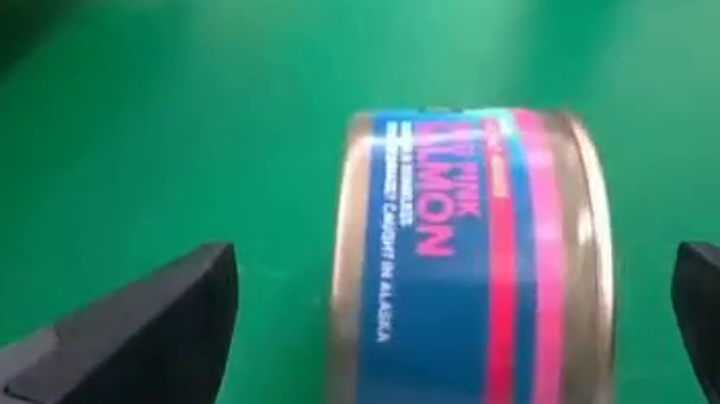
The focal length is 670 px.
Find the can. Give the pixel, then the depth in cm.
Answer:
(474,306), 10.0 cm

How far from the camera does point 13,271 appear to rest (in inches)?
7.14

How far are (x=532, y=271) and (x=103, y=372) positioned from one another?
0.06m

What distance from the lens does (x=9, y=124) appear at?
0.678ft

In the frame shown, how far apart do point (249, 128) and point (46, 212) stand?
0.06 metres

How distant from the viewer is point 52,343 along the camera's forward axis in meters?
0.07

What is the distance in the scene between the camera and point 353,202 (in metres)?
0.11

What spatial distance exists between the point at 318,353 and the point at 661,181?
0.425 feet

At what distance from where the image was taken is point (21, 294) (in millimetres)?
178

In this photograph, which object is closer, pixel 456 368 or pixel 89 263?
pixel 456 368

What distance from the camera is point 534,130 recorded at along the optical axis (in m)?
0.12

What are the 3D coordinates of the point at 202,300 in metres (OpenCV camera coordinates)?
(-0.021, 0.013, 0.092)

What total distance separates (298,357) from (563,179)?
0.309ft

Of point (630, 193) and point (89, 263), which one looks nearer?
point (89, 263)

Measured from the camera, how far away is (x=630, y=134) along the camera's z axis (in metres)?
0.23

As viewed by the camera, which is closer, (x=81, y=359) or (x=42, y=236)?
(x=81, y=359)

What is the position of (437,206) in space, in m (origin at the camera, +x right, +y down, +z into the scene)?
(0.013, 0.001, 0.106)

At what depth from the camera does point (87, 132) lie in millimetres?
208
